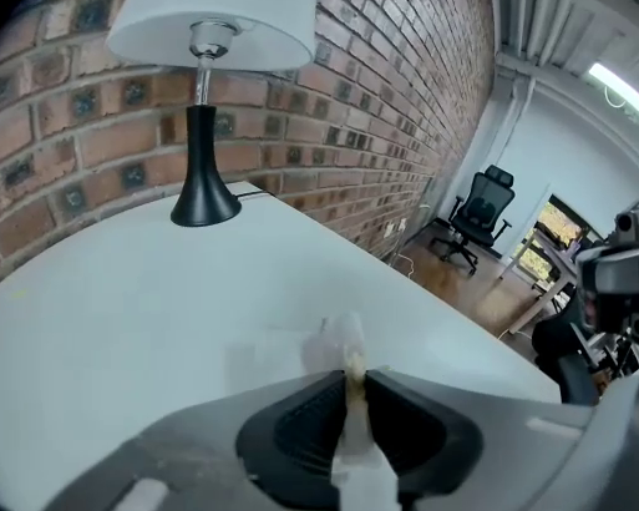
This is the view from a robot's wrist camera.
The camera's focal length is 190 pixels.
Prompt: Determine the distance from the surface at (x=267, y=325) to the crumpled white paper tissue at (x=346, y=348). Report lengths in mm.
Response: 59 mm

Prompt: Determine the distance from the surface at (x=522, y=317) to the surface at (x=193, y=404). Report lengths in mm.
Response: 1979 mm

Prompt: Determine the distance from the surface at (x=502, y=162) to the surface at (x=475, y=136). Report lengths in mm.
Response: 530 mm

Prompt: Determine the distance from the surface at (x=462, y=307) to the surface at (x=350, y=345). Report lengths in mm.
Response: 1667 mm

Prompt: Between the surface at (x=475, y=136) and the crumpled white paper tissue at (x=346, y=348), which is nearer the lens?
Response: Pretty sure it's the crumpled white paper tissue at (x=346, y=348).

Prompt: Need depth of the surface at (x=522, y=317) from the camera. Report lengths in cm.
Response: About 96.4 cm.

